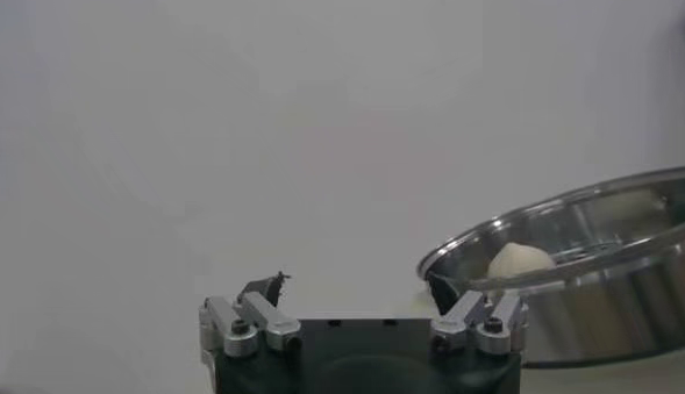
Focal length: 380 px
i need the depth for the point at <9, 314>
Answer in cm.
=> Its depth is about 60.0 cm.
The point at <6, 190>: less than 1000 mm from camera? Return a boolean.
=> true
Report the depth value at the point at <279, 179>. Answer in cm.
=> The point at <279, 179> sits about 69.7 cm away.
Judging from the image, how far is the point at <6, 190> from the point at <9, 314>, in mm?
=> Looks like 201 mm.
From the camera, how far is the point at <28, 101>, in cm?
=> 61.4 cm, roughly.
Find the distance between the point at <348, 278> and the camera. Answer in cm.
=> The camera is 71.3 cm from the point at <348, 278>.
